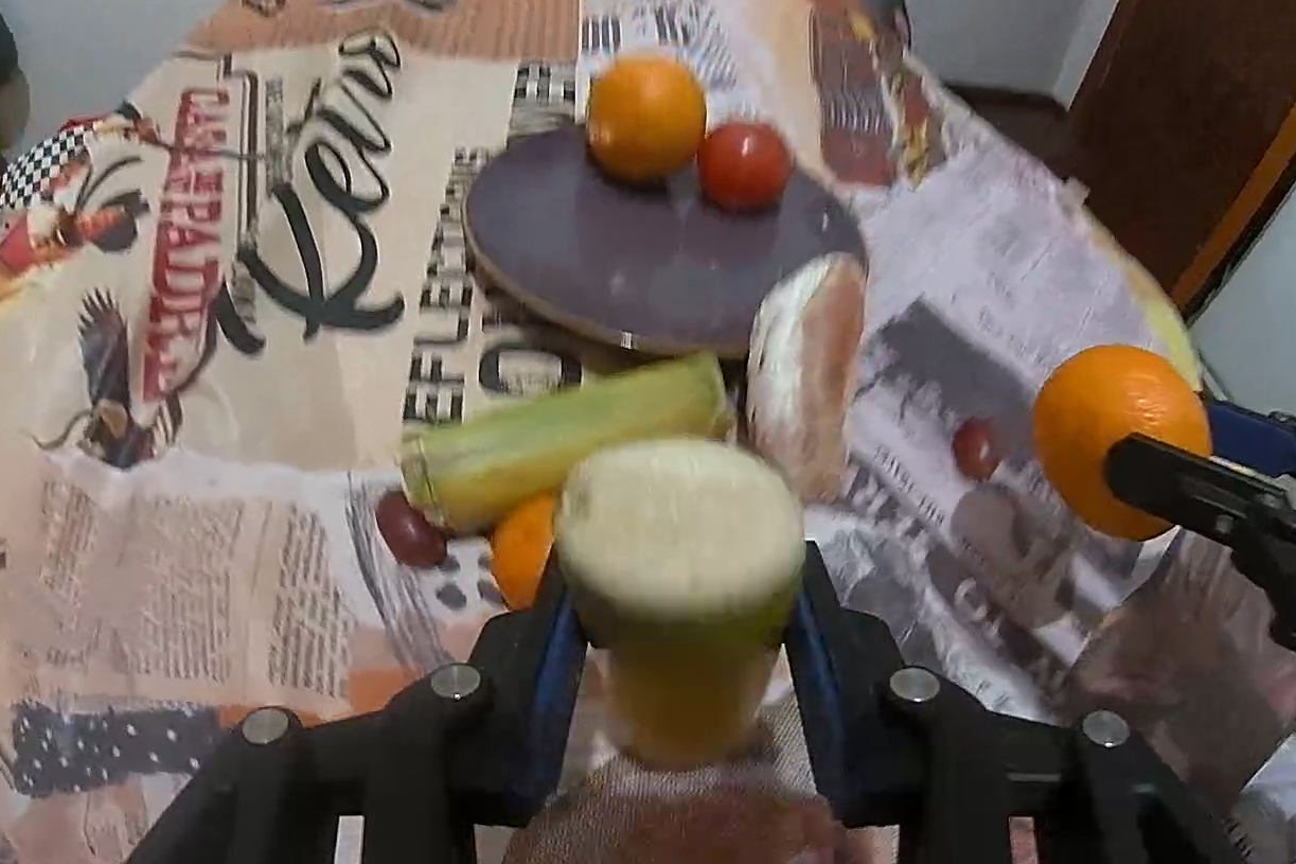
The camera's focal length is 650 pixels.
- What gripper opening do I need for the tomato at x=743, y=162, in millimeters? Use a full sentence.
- The width of the tomato at x=743, y=162 is 49mm.
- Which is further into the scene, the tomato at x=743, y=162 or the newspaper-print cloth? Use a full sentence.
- Between the tomato at x=743, y=162 and the newspaper-print cloth, the greater distance from the camera belongs to the tomato.
